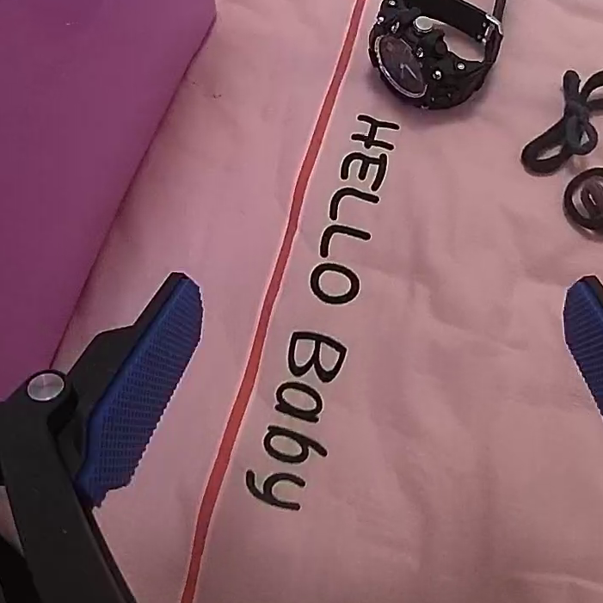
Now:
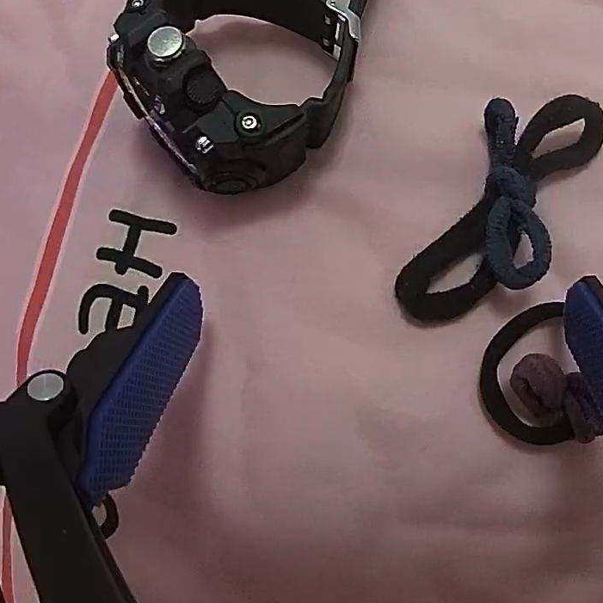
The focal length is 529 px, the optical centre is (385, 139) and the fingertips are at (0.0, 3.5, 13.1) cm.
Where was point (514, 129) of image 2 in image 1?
[578, 85]
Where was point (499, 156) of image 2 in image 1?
[570, 97]
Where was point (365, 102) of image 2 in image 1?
[499, 68]
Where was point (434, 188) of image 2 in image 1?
[538, 111]
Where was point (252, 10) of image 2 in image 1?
[439, 15]
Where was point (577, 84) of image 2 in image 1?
out of view
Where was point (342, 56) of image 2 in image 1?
[489, 43]
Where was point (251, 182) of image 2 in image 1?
[450, 100]
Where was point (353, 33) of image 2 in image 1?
[501, 32]
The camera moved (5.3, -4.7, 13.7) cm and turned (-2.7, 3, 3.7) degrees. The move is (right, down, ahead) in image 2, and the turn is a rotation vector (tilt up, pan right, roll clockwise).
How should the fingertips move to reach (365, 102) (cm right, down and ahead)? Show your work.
Same point in image 1: (499, 68)
Lens distortion: small
With the camera's turn undone = (499, 68) rotated by (2.7, -3, -3.7) degrees = (466, 37)
Shift in x = 466 − 365 = 101 px
Pixels from centre = 466 − 385 = 81 px
Depth = (focal length × move right − pixels from centre × move ahead) / shift = (529 × 5.3 − 81 × 13.7) / 101 = (2803.7 − 1109.7) / 101 = 1694 / 101 = 16.8 cm
Right of the camera = (x − centre x) × depth / focal length = (365 − 385) × 16.8 / 529 = -0.6 cm
Down from the camera = (y − centre y) × depth / focal length = (102 − 139) × 16.8 / 529 = -1.2 cm
From the fingertips = (right, down, depth) − fingertips = (-0.6, -1.2, 16.8) − (0.0, 3.5, 13.1) = (-0.6, -4.7, 3.7) cm
Would the fingertips close on that exact spot? no
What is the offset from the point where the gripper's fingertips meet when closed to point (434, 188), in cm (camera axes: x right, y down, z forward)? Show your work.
Same point in image 1: (538, 111)
Lens distortion: small
With the camera's turn undone = (538, 111) rotated by (2.7, -3, -3.7) degrees = (506, 78)
Shift in y = 78 − 188 = -110 px
Pixels from centre = 78 − 139 = -61 px
Depth = (focal length × move down − pixels from centre × move ahead) / shift = (529 × (-4.7) − (-61) × 13.7) / (-110) = (-2486.3 − (-835.7)) / (-110) = -1650.6 / (-110) = 15.0 cm
Right of the camera = (x − centre x) × depth / focal length = (434 − 385) × 15.0 / 529 = 1.4 cm
Down from the camera = (y − centre y) × depth / focal length = (188 − 139) × 15.0 / 529 = 1.4 cm
From the fingertips = (right, down, depth) − fingertips = (1.4, 1.4, 15.0) − (0.0, 3.5, 13.1) = (1.4, -2.1, 1.9) cm
Would the fingertips close on that exact spot? no
